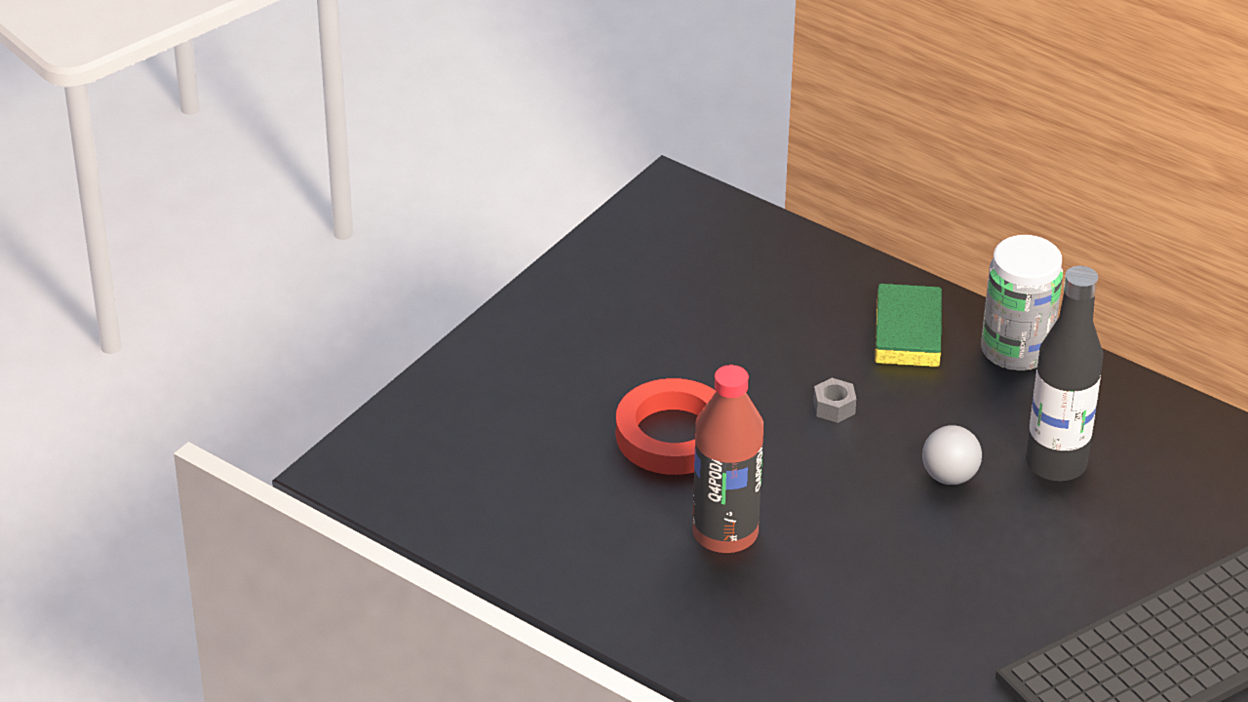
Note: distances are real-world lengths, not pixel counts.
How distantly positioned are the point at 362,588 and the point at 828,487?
0.48m

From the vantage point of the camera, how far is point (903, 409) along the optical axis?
297.7 centimetres

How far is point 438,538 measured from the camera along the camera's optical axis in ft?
9.29

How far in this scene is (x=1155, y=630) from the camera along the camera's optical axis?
2725mm

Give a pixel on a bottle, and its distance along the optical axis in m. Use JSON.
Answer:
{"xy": [1067, 384], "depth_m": 2.820}

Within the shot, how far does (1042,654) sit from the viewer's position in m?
2.70

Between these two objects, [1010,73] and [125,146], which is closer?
[1010,73]

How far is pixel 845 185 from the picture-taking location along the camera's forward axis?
3.55 meters

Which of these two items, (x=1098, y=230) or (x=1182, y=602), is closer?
(x=1182, y=602)

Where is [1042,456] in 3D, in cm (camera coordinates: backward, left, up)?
(-288.8, -40.3, -10.2)

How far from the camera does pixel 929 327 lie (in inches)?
119.51

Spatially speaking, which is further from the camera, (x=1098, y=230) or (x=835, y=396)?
(x=1098, y=230)

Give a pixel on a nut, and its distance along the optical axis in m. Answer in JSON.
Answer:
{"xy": [837, 407], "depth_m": 2.948}

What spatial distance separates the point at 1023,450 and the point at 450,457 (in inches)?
21.98

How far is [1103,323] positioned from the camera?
3.42 m

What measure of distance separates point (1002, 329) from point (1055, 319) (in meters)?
0.06

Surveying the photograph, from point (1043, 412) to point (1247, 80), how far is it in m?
0.49

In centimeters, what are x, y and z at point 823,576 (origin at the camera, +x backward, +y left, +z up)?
(-279.8, -18.6, -21.0)

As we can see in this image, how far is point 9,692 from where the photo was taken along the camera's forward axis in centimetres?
351.2
